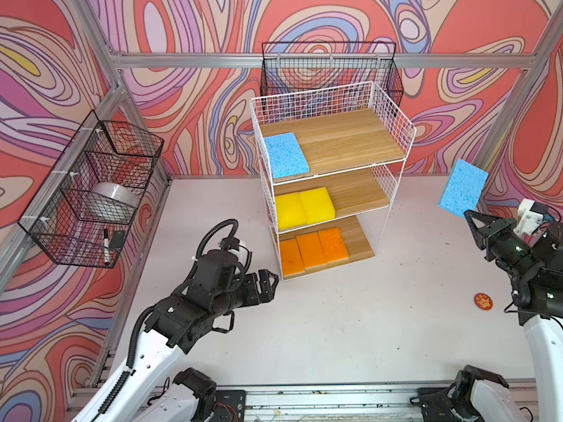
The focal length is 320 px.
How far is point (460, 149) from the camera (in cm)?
121.4
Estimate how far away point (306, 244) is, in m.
1.011
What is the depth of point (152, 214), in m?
1.169
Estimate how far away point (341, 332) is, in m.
0.864
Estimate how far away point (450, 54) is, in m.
0.944
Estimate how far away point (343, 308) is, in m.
0.909
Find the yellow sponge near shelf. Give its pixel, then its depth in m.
(290, 213), 0.779 m
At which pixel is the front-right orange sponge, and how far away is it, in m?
(332, 241), 1.010 m
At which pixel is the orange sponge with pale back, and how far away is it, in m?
(293, 265), 0.962 m
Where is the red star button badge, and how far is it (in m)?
(481, 299), 0.924 m
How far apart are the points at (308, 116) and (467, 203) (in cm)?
42.2
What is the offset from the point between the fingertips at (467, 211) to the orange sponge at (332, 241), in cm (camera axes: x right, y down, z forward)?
-27.8, 9.8, 28.7
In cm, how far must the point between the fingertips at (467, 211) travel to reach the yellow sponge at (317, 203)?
34.3
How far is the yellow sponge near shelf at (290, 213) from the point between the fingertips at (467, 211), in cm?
40.3
